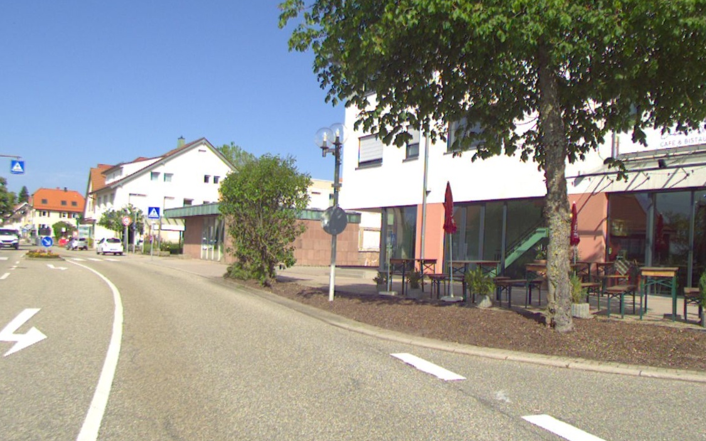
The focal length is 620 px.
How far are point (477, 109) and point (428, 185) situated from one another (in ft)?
38.3

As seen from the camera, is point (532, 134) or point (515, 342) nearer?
point (515, 342)

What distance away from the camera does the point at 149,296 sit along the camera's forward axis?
14627mm

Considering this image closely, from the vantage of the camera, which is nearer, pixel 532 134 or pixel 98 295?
pixel 532 134

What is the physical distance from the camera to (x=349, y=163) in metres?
26.5

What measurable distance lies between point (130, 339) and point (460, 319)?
16.2ft

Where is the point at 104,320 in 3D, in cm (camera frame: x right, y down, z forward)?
(-409, 159, 1011)

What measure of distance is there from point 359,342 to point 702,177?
31.3 ft

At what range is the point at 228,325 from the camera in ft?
32.7

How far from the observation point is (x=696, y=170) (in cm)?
1398

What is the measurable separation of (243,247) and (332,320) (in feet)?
31.7

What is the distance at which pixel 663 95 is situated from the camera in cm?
1031

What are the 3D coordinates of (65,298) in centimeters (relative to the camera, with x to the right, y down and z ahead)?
(-639, 166, 1364)

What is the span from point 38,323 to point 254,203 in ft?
28.7

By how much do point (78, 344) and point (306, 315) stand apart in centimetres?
464

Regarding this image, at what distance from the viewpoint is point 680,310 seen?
10.8 m

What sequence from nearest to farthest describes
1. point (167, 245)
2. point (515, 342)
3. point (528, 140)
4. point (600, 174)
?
point (515, 342) → point (528, 140) → point (600, 174) → point (167, 245)

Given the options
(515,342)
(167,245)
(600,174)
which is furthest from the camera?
(167,245)

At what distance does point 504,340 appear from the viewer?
8.58 m

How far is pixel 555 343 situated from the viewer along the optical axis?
8177mm

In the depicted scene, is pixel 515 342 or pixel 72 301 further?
pixel 72 301

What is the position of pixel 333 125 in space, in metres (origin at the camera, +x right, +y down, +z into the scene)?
(-0.43, -1.95, 13.32)

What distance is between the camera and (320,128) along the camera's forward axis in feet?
44.6
